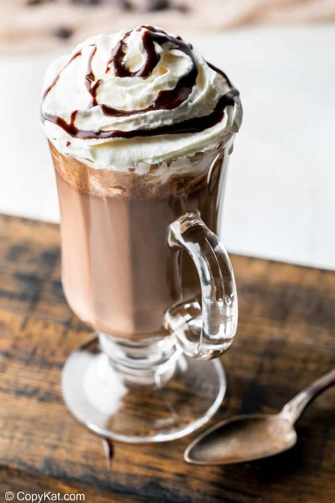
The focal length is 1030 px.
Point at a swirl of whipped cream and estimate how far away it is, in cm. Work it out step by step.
Pixel: (136, 100)
Endpoints: (42, 103), (238, 97)
Size in the image = sqrt((238 - 42)^2 + (103 - 97)^2) = 196 px
Physical size: about 7.5 cm
Distance = focal length * physical size / size in the image = 1030 * 7.5 / 196 = 39.4 cm
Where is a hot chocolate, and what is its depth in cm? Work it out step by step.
Pixel: (143, 231)
Endpoints: (137, 28), (153, 439)
Size in the image = sqrt((153 - 137)^2 + (439 - 28)^2) = 411 px
Physical size: about 16.4 cm
Distance = focal length * physical size / size in the image = 1030 * 16.4 / 411 = 41.1 cm
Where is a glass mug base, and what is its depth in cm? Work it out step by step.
Pixel: (141, 394)
Endpoints: (62, 387), (221, 400)
Size in the image = sqrt((221 - 62)^2 + (400 - 387)^2) = 160 px
Physical size: about 7.7 cm
Distance = focal length * physical size / size in the image = 1030 * 7.7 / 160 = 49.6 cm
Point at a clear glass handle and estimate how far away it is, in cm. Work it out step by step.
Pixel: (215, 292)
Endpoints: (197, 211), (209, 359)
Size in the image = sqrt((209 - 197)^2 + (359 - 211)^2) = 148 px
Physical size: about 5.9 cm
Distance = focal length * physical size / size in the image = 1030 * 5.9 / 148 = 41.1 cm
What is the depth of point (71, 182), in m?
0.412
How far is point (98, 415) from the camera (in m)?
0.479
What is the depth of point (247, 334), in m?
0.511
